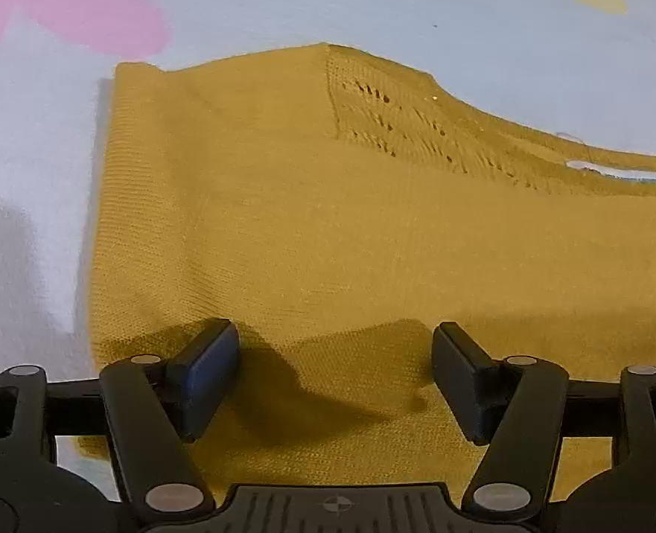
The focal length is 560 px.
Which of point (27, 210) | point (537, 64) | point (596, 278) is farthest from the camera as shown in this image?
point (537, 64)

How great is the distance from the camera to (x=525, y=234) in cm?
18.9

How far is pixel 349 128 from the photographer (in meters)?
0.204

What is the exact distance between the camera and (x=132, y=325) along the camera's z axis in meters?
0.145

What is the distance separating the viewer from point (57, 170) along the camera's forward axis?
175 mm

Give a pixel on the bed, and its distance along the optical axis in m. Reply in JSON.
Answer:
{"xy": [268, 8], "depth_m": 0.241}

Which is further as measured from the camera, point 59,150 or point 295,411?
point 59,150

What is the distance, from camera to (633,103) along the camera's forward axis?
10.47 inches

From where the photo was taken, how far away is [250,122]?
194 mm

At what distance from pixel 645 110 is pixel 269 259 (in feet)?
0.770

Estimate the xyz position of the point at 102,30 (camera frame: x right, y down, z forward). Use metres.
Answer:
(-0.100, -0.101, 0.213)

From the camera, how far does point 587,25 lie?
0.976 ft

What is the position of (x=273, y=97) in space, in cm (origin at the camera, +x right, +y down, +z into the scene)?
(-2.1, -6.3, 20.2)

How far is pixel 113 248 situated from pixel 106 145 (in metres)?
0.039

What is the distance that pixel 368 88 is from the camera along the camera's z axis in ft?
0.704

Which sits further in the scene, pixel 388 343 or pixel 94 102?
pixel 94 102

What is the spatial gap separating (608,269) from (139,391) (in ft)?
0.555

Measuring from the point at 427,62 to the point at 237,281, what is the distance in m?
0.150
